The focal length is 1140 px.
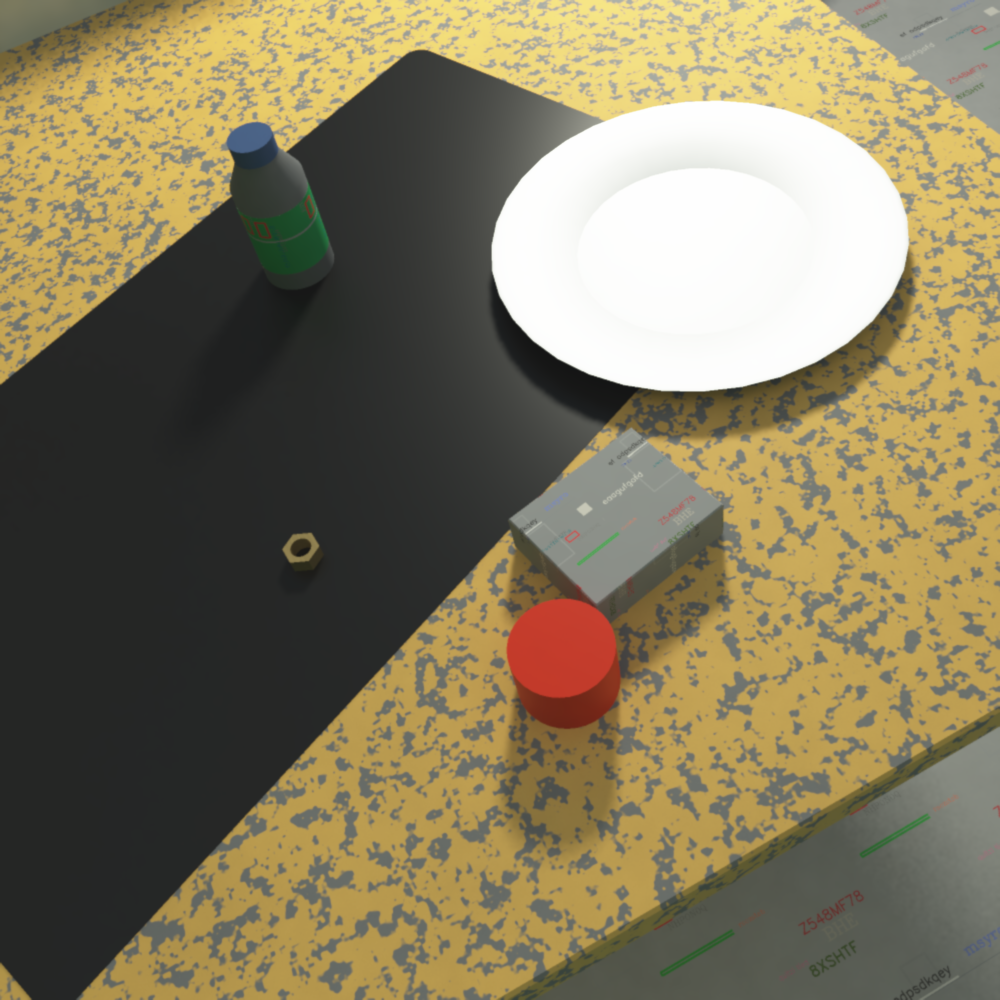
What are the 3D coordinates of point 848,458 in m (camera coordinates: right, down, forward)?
(0.200, -0.024, 0.657)

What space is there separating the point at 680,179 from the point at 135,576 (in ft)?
1.488

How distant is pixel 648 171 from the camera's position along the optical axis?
31.90 inches

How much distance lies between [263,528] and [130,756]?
0.500 feet

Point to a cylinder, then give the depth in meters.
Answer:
(564, 663), 0.568 meters

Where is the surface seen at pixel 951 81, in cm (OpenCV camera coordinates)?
(71.1, -65.9, 180.2)

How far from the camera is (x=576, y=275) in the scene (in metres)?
0.764

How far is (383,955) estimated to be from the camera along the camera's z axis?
1.771 ft

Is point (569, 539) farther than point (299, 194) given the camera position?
No

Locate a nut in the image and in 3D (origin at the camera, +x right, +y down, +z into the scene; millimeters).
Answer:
(297, 546), at (-119, 27, 674)

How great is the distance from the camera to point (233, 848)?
1.904 feet

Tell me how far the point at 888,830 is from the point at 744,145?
2.399ft

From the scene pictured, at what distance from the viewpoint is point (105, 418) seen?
76.1cm

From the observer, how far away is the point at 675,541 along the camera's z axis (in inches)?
23.97

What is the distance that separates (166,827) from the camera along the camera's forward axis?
0.592 metres

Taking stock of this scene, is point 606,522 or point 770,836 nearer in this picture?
point 770,836

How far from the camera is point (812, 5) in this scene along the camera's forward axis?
2.949ft

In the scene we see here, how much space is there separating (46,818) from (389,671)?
0.195m

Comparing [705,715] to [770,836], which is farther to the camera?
[705,715]
